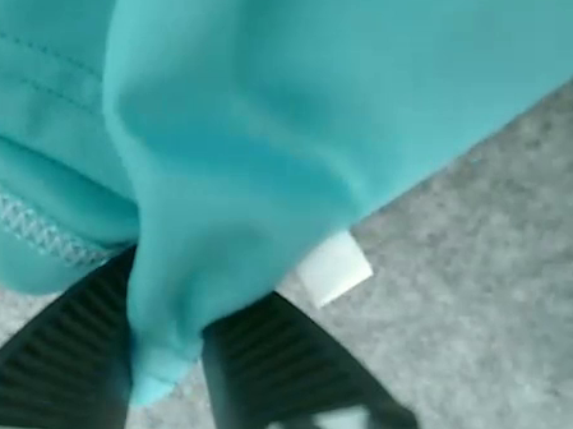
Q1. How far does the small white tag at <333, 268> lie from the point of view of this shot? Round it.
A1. 5 in

